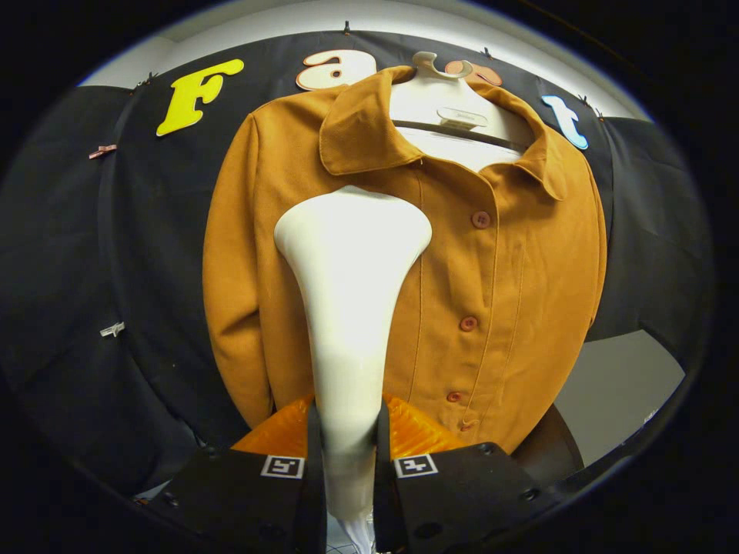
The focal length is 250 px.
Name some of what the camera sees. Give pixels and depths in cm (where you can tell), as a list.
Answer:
- collar (360,127): 14.6 cm
- white garment steamer (352,261): 12.3 cm
- white hanger (449,96)
- mustard-brown button-up jacket (514,254): 19.2 cm

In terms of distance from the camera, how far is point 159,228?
50.0 centimetres

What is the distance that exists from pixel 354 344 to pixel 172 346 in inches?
32.74

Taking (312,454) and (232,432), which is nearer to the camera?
(312,454)

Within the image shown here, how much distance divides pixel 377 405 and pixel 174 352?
84.8cm

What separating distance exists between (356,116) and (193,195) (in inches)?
22.33

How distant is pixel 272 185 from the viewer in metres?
0.171

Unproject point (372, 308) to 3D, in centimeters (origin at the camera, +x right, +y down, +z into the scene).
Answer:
(0.2, 1.7, 12.1)

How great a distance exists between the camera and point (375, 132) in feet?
0.471

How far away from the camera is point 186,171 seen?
1.560 feet

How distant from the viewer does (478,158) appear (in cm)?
16.8

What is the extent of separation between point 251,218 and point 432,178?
5.64 inches

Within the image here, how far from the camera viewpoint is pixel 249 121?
16.5 centimetres

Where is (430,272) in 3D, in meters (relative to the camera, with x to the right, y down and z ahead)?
(0.048, -0.004, 0.194)

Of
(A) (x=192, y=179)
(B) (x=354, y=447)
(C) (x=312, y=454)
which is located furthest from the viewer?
(A) (x=192, y=179)

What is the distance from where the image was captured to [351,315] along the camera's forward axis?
0.116 metres

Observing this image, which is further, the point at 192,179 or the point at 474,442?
the point at 192,179

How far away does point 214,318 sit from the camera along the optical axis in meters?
0.181
